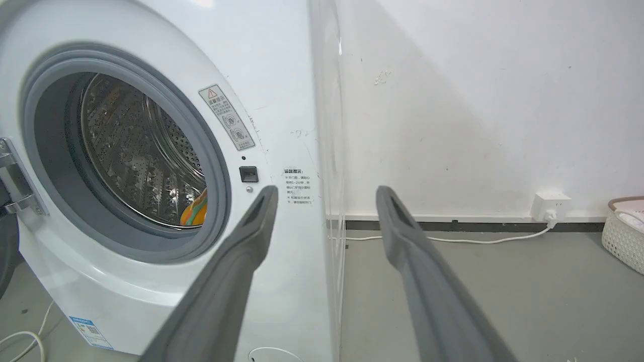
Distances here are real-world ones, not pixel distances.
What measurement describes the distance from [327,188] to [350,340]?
1.563 ft

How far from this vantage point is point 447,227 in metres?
0.88

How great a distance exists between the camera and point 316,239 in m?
0.32

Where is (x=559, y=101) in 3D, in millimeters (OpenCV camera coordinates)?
(686, -223, 682)

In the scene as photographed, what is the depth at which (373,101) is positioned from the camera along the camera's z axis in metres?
0.76

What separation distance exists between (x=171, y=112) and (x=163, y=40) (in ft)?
0.25

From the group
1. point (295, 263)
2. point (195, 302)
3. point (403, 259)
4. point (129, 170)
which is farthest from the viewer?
point (129, 170)

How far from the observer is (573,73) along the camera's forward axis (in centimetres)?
64.6

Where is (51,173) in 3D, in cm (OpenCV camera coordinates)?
(-44.0, -0.9, 38.1)

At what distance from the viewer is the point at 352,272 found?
0.78m

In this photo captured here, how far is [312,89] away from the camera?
0.25m

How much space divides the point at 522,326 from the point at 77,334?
3.804ft

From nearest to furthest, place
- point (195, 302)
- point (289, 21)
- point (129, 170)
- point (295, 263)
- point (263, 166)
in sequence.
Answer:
point (195, 302) < point (289, 21) < point (263, 166) < point (295, 263) < point (129, 170)

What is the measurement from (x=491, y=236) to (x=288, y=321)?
78.4cm

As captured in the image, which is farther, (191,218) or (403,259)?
(191,218)

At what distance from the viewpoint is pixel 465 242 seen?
0.84 m

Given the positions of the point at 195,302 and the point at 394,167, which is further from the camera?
the point at 394,167

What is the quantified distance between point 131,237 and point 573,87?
1.14 meters

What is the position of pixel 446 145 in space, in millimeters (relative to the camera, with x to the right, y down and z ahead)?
(394, -106, 777)

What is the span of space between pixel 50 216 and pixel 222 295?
58.1 centimetres

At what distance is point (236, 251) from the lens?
7.6cm

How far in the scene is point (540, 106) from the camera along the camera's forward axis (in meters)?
0.69

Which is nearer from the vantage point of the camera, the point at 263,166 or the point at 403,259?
the point at 403,259
